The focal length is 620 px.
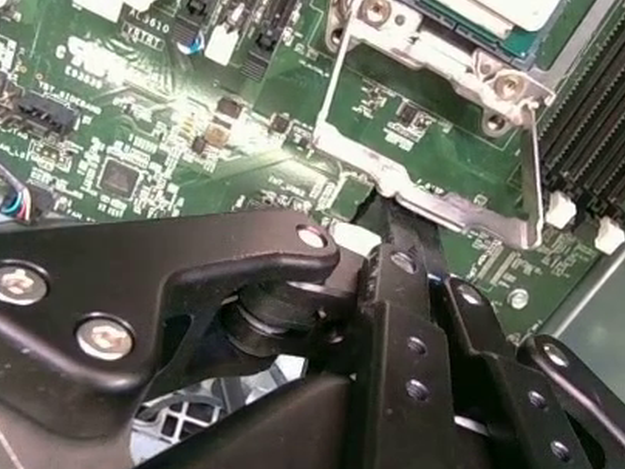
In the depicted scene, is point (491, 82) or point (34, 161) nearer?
point (491, 82)

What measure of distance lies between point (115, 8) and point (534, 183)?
13.5 cm

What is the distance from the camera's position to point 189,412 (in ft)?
0.804

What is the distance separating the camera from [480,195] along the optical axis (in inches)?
8.11

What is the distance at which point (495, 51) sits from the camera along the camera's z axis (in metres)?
0.179

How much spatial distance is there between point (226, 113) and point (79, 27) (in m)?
0.048

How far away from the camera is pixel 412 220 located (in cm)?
15.5

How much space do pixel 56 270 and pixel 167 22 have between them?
0.127m

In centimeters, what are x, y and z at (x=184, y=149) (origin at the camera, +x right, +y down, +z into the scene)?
(-4.1, -2.7, 20.2)

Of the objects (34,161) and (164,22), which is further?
(34,161)

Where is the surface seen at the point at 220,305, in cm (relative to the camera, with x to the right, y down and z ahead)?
(-1.5, 1.2, 10.2)

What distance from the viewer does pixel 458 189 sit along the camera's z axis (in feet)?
0.674

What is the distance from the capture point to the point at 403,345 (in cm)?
9.0

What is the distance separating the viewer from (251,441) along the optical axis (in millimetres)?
69

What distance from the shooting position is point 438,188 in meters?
0.205

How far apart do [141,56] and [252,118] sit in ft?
0.122

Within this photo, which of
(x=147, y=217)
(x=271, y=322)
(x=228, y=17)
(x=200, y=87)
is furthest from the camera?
(x=147, y=217)

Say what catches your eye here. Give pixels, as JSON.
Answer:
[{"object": "cpu cover", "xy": [438, 206]}]
